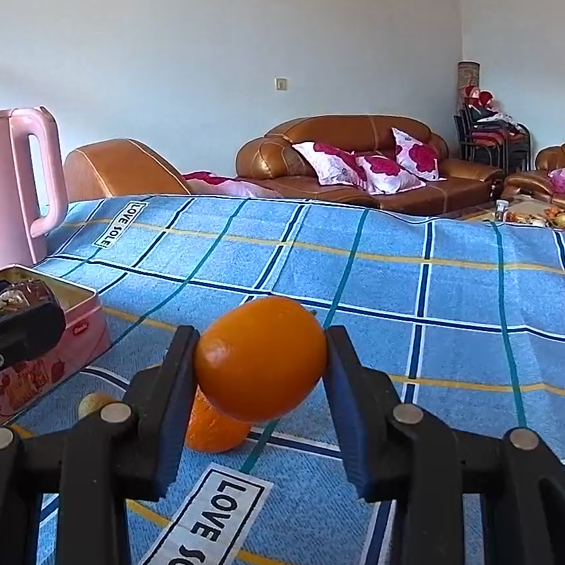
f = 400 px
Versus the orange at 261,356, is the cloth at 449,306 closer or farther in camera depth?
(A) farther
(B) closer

(A) farther

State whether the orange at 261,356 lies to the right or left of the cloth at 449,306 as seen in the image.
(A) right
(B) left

(B) left

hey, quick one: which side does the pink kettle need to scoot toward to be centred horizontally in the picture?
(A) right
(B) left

(A) right

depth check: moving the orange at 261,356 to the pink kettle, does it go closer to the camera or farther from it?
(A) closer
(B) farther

(B) farther

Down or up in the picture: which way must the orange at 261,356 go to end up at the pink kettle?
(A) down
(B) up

(B) up

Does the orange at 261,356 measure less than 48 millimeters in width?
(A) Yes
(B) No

(A) Yes

